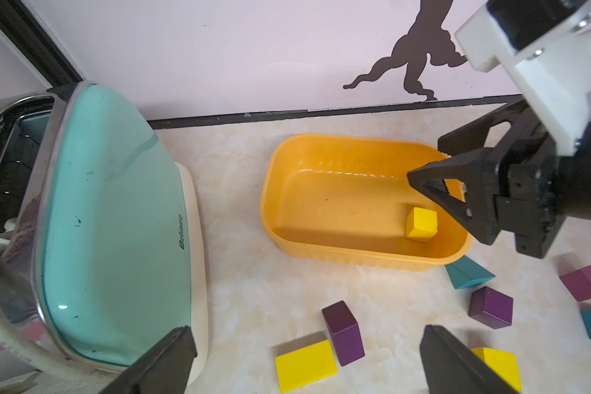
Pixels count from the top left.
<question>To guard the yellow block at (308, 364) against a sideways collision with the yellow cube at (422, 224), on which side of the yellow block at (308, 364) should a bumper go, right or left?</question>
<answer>right</answer>
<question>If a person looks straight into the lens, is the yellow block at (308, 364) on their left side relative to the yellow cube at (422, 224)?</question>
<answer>no</answer>
